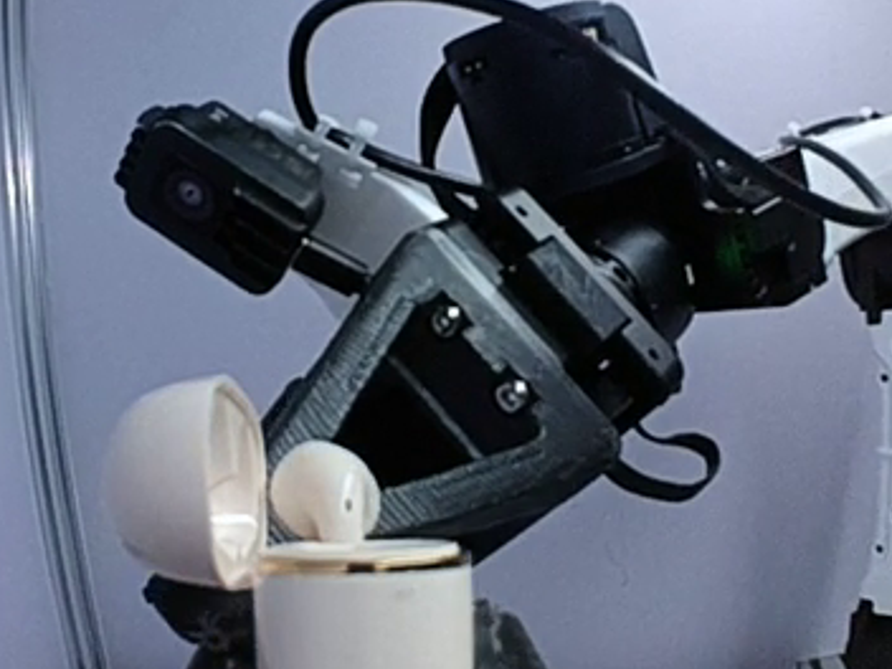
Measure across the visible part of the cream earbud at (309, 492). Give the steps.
Actual size: about 1.4 cm
Opposite edges: (269, 492), (378, 492)
Size in pixels = 378 - 269 = 109 px
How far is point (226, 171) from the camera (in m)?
0.215
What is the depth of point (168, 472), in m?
0.080
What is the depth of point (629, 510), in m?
0.701
